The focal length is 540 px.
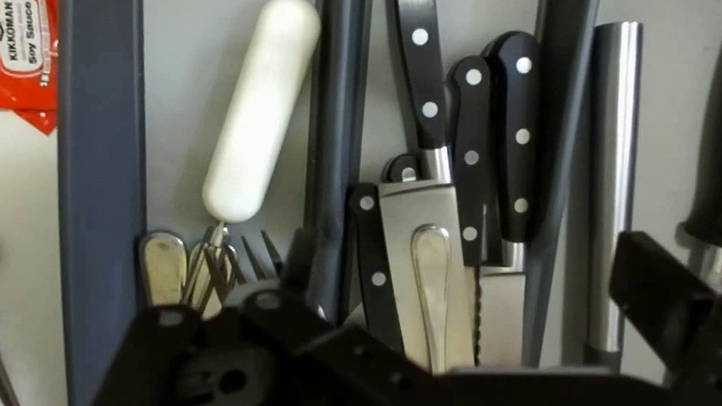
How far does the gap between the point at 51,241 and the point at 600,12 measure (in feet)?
1.03

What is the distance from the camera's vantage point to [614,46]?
0.25 metres

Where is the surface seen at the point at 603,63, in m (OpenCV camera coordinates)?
(0.114, -0.066, 0.253)

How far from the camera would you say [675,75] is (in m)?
0.27

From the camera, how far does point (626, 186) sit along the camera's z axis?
0.26 metres

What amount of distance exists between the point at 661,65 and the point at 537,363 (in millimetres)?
169

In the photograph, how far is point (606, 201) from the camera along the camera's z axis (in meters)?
0.26

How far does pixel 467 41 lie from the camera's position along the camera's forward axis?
266 millimetres

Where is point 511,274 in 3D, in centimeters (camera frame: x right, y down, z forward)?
(7.7, 3.7, 27.9)

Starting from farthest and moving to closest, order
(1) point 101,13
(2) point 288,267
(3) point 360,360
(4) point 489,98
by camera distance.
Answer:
1. (4) point 489,98
2. (1) point 101,13
3. (2) point 288,267
4. (3) point 360,360

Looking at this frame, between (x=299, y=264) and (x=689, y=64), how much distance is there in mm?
241

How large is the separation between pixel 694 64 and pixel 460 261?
153 millimetres

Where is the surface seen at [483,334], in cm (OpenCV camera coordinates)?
(6.4, 6.9, 28.7)

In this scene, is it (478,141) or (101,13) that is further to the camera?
(478,141)

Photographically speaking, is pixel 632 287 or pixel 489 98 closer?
pixel 632 287

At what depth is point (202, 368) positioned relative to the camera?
108 mm

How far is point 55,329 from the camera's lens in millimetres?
316

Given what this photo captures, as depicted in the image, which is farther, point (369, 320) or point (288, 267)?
point (369, 320)

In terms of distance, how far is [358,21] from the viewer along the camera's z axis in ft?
0.81

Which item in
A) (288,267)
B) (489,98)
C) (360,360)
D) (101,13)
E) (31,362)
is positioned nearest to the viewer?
(360,360)

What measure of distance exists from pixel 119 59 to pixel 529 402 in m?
0.24

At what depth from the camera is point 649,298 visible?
0.14 m

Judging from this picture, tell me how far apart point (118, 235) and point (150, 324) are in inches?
7.57
